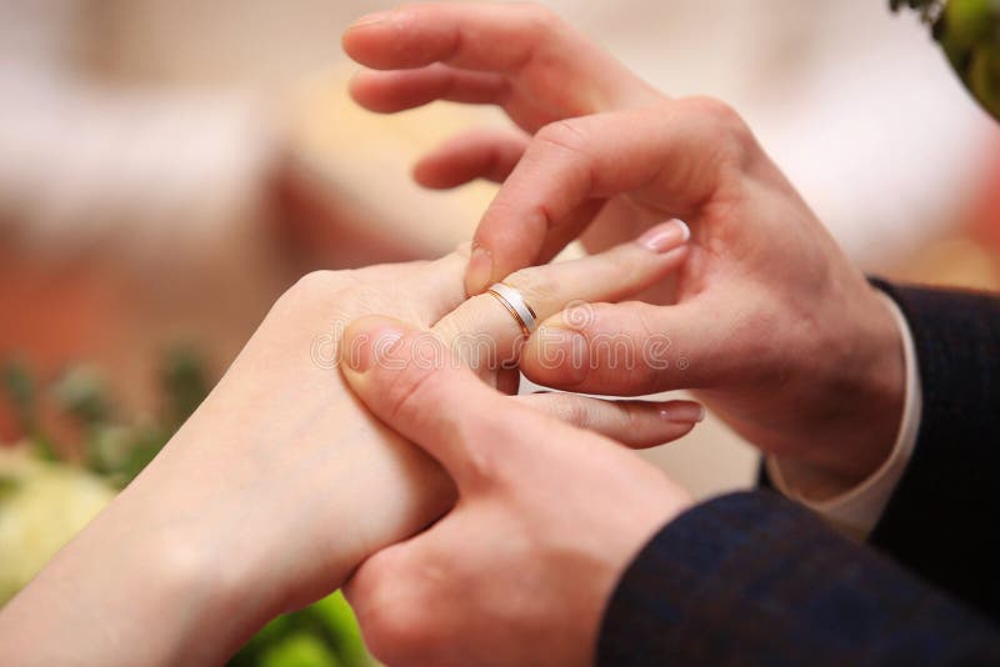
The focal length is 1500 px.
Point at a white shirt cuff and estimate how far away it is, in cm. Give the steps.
Position in the image: (886, 477)
Opposite edges: (834, 525), (911, 335)
Size in the image = √((911 - 834)² + (525 - 335)²) = 205 px
True size ≈ 6.2 cm
Distance from the camera = focal length × true size / size in the image = 1500 × 6.2 / 205 = 45.4 cm
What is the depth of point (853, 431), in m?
0.453
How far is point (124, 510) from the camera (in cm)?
36.9
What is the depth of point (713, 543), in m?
0.325
